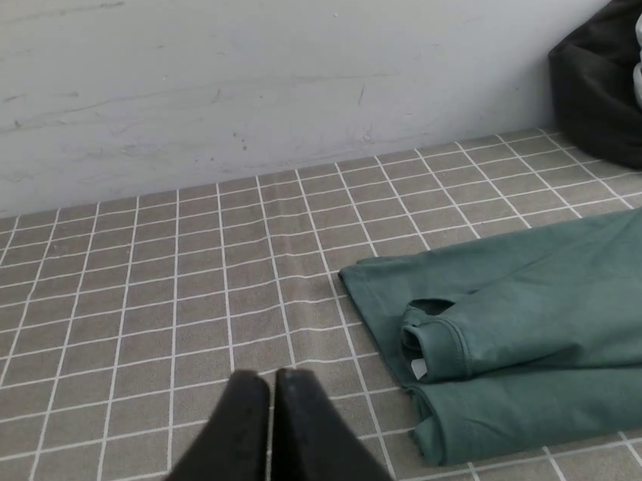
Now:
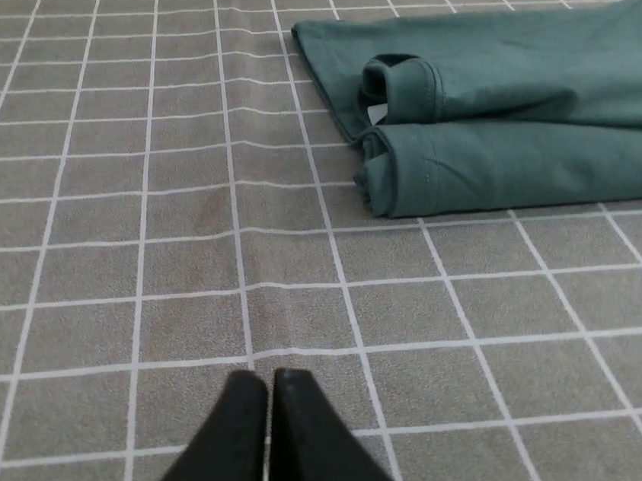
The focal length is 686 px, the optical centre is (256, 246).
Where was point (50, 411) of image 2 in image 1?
out of view
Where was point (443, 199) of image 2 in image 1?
[485, 449]
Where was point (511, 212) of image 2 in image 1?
[545, 449]
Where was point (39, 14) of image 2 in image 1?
[131, 282]
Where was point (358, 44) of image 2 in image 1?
[395, 281]
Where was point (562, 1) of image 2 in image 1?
[569, 206]
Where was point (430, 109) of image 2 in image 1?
[462, 369]
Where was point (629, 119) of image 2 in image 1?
[630, 359]
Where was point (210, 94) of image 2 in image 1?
[279, 348]
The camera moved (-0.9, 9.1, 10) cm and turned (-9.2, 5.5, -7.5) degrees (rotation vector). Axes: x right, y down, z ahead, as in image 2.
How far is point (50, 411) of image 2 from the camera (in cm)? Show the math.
Match in image 1: out of view, so can't triangulate
Depth by eye ≈ 26.8 cm
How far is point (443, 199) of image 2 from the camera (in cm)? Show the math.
Match in image 1: (485, 449)
Lens distortion: small
Corrected for the turn = (485, 449) rotated by (9.2, -5.5, 7.5) degrees = (388, 352)
Disparity in y = 352 − 199 = 153 px
Pixels from centre = 352 − 246 = 106 px
Depth = (focal length × move down − pixels from centre × move ahead) ÷ disparity = (686 × 9.1 − 106 × 10) ÷ 153 = (6242.6 − 1060) ÷ 153 = 5182.6 ÷ 153 = 33.9 cm
